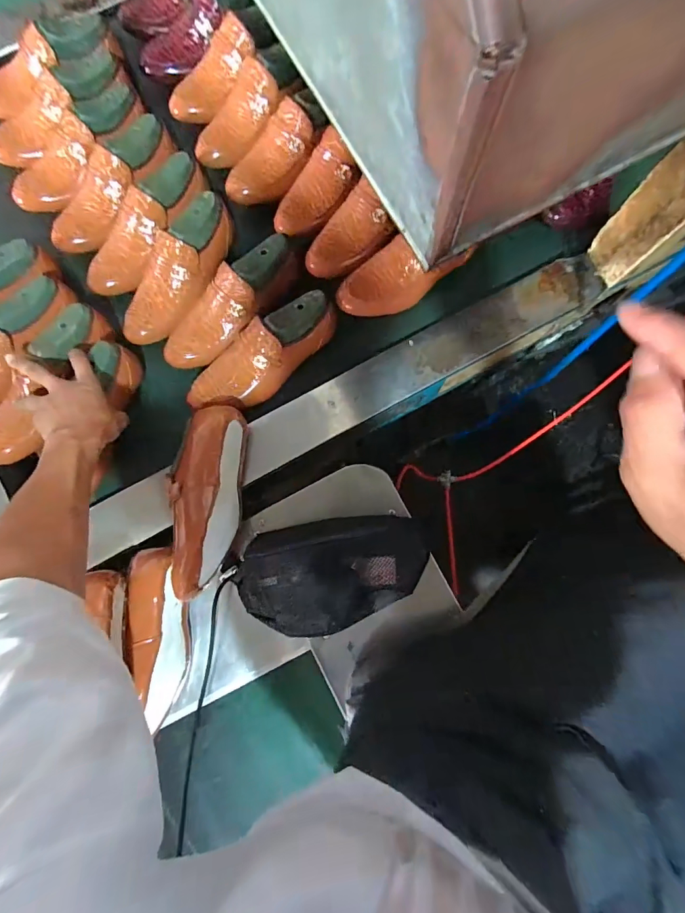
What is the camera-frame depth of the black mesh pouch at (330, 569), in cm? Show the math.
Edges: (238, 596), (429, 555)
True span parallel to the image plane ≈ 26.7 cm
Span in the image = √((429 - 238)² + (596 - 555)²) = 195 px
Focal length ≈ 420 px
Distance from the camera = focal length × true span / span in the image = 420 × 26.7 / 195 = 57.5 cm
